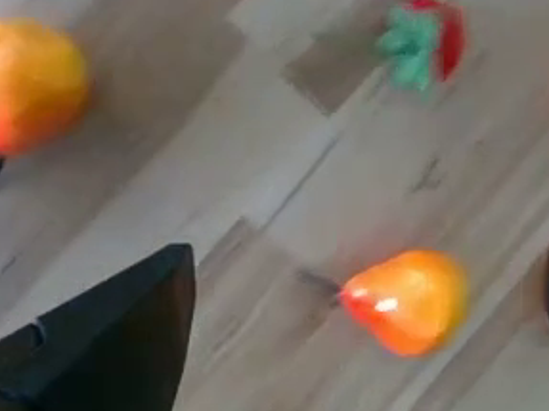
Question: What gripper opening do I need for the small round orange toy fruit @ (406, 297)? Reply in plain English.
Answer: Maybe 3.2 centimetres.

